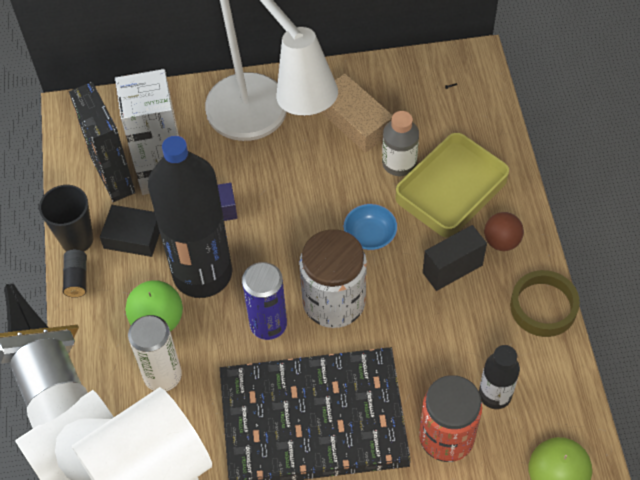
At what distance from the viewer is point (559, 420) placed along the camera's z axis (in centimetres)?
155.4

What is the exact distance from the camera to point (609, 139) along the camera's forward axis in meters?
2.763

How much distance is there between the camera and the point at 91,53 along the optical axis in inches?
74.27

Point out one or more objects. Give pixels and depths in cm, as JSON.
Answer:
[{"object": "can", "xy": [265, 300], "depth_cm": 152.2}]

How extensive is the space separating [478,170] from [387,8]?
331 mm

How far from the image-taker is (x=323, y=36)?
1.934 m

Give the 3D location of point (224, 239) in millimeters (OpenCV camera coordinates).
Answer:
(-131, -1, 1590)

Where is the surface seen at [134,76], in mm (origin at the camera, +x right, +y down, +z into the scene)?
(-261, -230, 1632)

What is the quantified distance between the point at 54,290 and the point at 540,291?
0.698 m

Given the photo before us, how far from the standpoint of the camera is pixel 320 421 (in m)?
1.530

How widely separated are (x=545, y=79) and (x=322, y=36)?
1.081 metres

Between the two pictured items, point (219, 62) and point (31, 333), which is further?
point (219, 62)

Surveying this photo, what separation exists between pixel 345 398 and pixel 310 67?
17.60 inches

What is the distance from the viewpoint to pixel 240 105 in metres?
1.819

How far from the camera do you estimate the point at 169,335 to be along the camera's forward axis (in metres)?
1.492

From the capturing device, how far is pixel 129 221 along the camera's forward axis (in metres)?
1.693

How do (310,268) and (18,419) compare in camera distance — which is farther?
(18,419)

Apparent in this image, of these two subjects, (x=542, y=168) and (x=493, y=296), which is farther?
(x=542, y=168)
